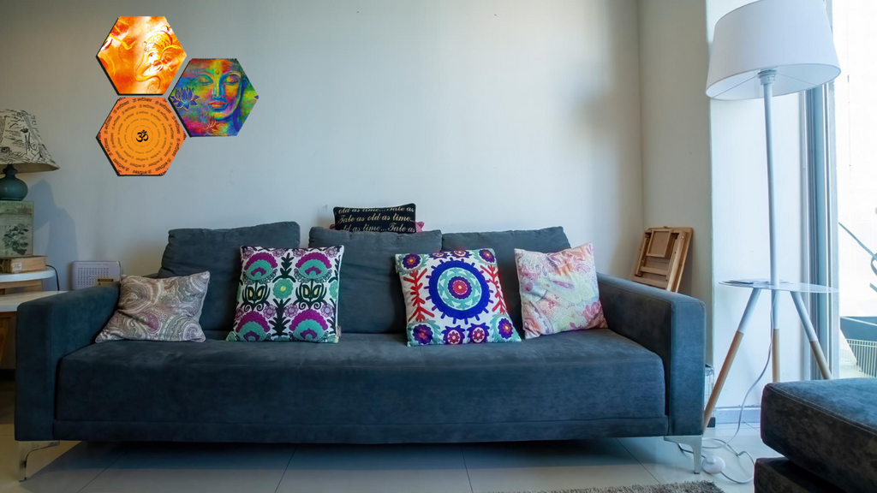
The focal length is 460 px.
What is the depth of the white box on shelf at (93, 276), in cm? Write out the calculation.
Edges: (71, 274), (121, 273)
True span ≈ 28.4 cm
Span in pixels = √((121 - 71)² + (274 - 273)²) = 50 px
Distance = focal length × true span / span in pixels = 460 × 28.4 / 50 = 261.3 cm
